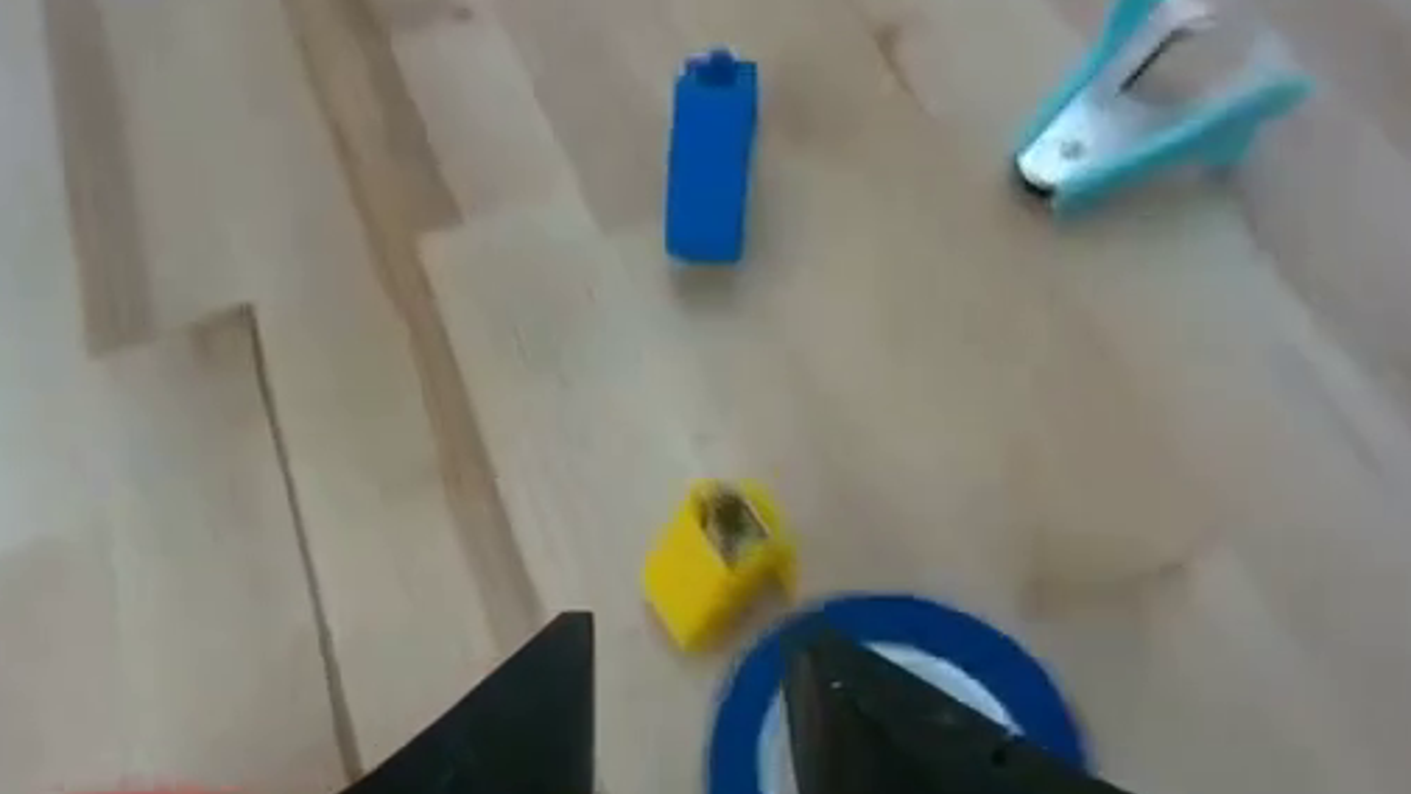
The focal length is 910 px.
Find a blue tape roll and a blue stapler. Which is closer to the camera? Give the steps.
Blue tape roll: at (915, 624), depth ≈ 15.1 cm
Blue stapler: at (1113, 135), depth ≈ 19.9 cm
Compare the depths: 15.1 < 19.9
Closer: blue tape roll
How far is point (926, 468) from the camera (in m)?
0.188
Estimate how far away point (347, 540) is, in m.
0.196
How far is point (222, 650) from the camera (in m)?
0.190
